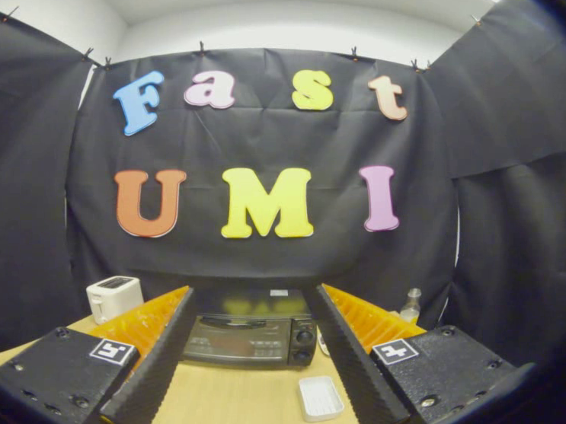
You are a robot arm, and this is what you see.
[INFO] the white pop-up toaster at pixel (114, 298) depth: 22.7 in
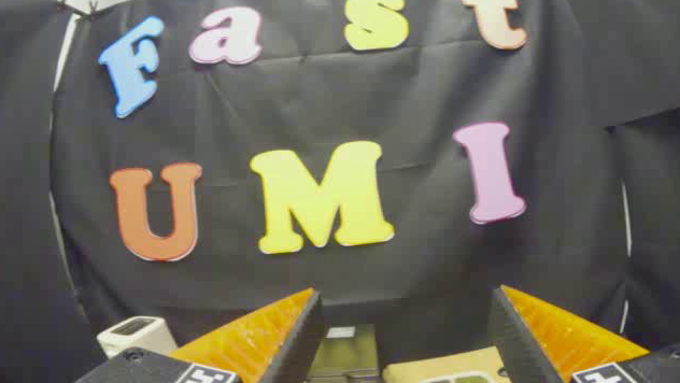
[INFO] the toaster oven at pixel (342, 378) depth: 18.0 in
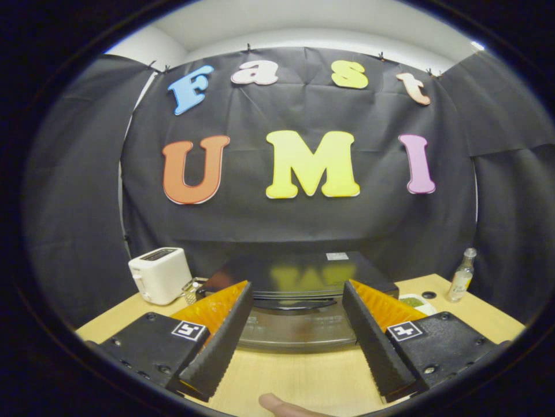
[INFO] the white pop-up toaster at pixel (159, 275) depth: 17.1 in
